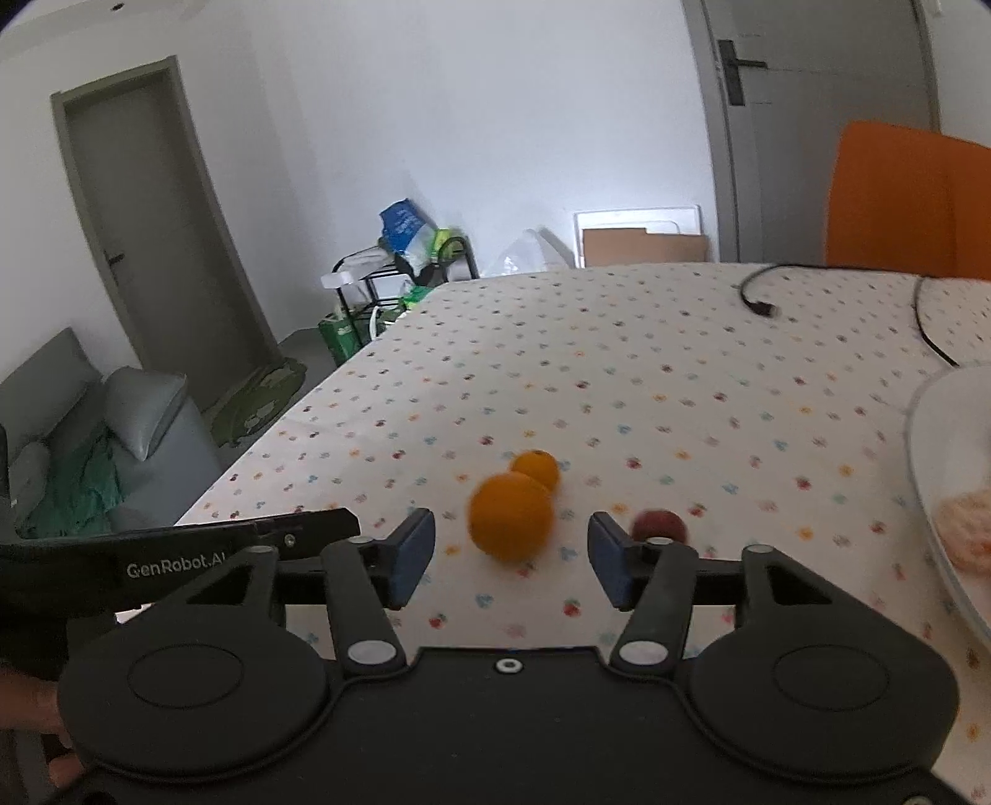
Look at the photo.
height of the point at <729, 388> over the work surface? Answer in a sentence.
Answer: Its height is 0.0 cm.
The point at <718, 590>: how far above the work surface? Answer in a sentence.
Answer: It's 8.0 cm up.
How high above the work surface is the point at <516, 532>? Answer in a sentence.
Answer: Its height is 2.6 cm.
